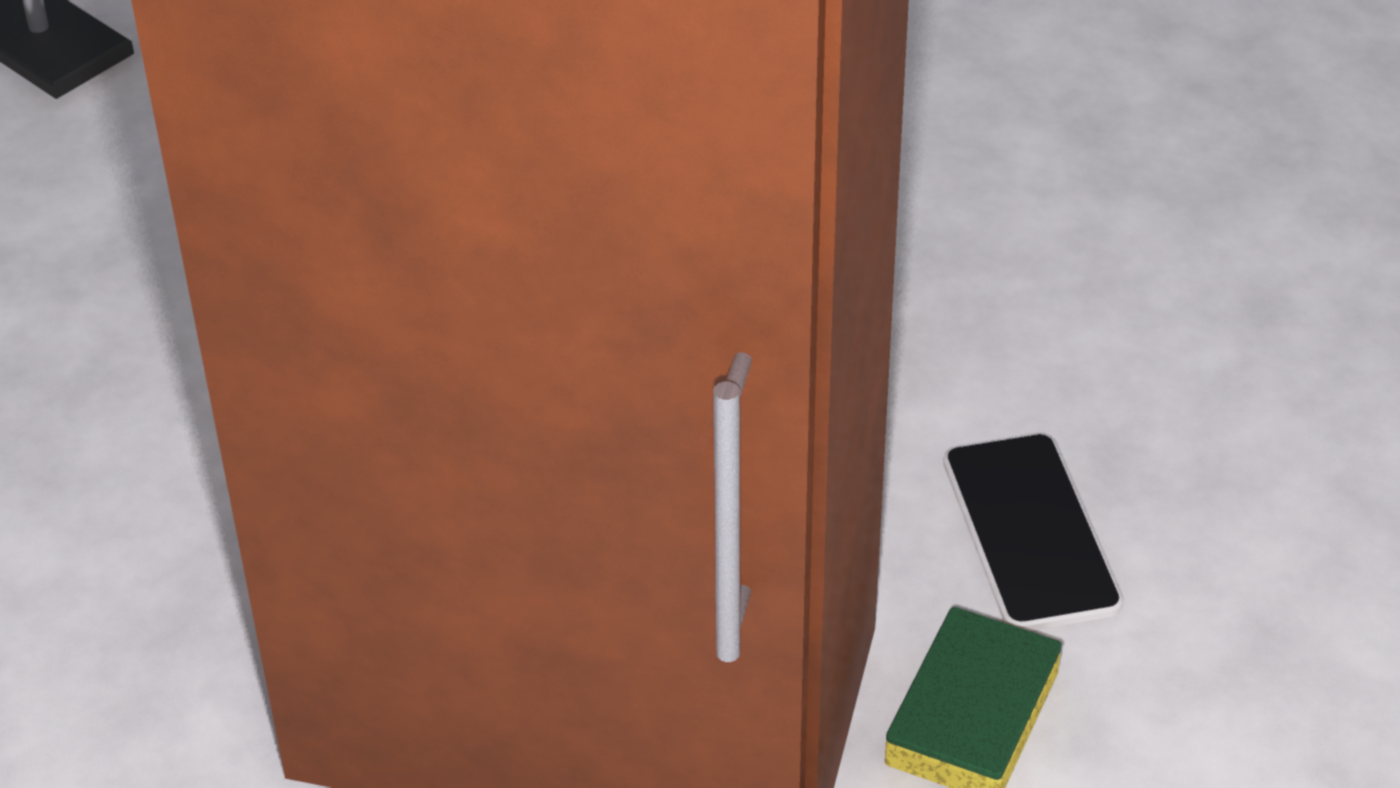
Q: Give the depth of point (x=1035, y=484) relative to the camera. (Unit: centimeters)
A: 158 cm
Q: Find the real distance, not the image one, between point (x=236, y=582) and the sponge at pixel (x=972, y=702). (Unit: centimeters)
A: 43 cm
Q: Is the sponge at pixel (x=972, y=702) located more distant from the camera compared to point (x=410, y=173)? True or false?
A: true
